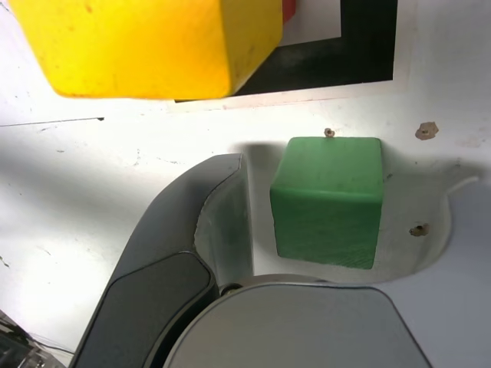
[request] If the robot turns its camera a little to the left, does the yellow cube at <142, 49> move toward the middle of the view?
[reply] yes
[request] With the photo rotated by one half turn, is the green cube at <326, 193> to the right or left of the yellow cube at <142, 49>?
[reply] left
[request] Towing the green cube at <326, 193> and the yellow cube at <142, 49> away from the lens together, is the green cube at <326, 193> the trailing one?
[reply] no
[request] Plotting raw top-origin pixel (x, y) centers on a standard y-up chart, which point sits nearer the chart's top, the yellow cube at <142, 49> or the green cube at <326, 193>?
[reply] the green cube
